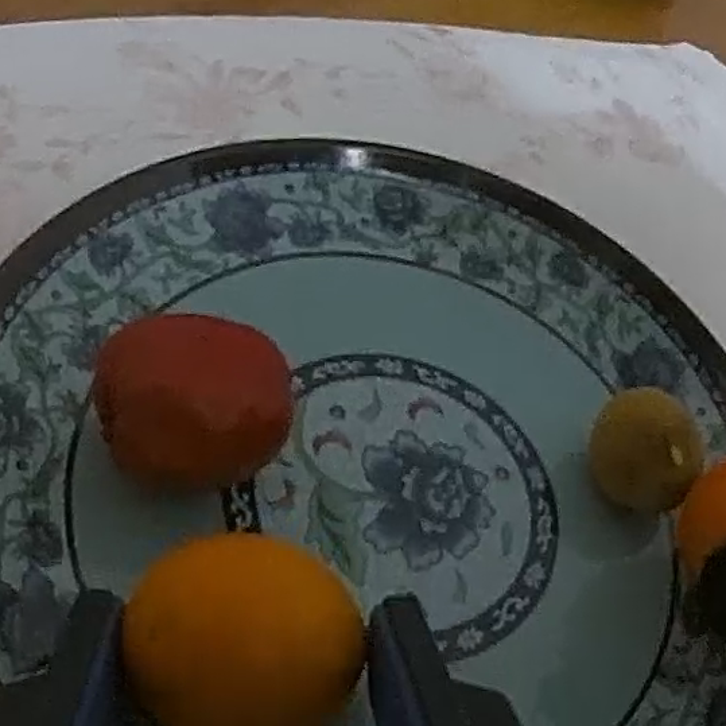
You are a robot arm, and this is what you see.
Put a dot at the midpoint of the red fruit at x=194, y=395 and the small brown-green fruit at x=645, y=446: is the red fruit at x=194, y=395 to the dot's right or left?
left
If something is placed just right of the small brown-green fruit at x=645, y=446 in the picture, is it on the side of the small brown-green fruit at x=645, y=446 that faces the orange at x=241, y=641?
no
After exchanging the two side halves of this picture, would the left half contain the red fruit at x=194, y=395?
no
